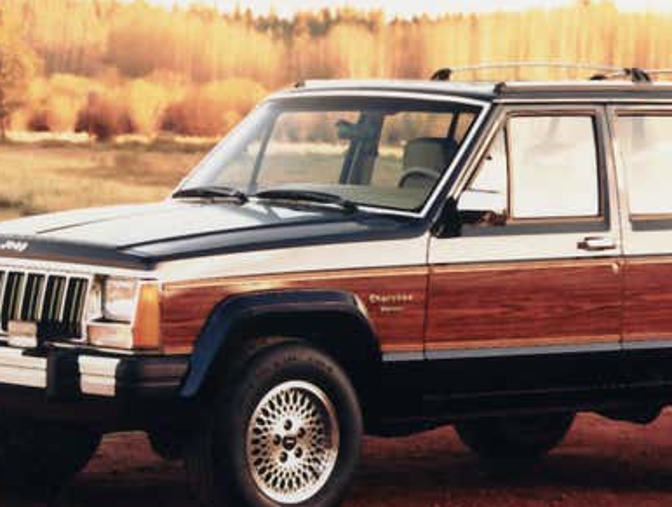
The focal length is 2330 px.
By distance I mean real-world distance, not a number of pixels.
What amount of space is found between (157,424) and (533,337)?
2.15m

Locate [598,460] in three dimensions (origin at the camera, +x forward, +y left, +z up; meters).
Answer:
(13.87, -1.56, -1.23)

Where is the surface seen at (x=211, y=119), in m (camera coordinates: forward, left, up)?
(54.13, 2.88, 3.11)

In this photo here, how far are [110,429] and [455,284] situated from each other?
186 cm

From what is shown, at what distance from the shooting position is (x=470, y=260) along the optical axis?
11238 mm

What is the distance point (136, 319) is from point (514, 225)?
7.12 ft

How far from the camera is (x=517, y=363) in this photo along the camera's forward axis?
453 inches

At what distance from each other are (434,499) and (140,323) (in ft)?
8.50

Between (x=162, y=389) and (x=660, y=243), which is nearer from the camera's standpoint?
(x=162, y=389)

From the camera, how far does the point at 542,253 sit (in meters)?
11.5

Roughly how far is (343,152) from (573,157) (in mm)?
1239

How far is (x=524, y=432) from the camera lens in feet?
45.0

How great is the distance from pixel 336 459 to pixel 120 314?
126cm

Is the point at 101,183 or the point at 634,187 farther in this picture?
the point at 101,183

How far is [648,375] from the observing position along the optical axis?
1213 centimetres

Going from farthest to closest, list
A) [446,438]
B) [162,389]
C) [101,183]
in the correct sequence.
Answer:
1. [101,183]
2. [446,438]
3. [162,389]

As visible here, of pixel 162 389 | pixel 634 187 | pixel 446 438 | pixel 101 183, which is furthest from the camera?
pixel 101 183

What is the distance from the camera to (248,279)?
10.5 metres

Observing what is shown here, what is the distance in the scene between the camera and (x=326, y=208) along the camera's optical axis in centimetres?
1139

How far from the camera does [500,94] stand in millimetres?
11520

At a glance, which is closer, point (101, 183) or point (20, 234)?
point (20, 234)

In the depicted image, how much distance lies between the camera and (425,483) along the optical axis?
12835mm

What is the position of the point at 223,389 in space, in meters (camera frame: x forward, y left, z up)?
(10.47, 0.50, -0.61)
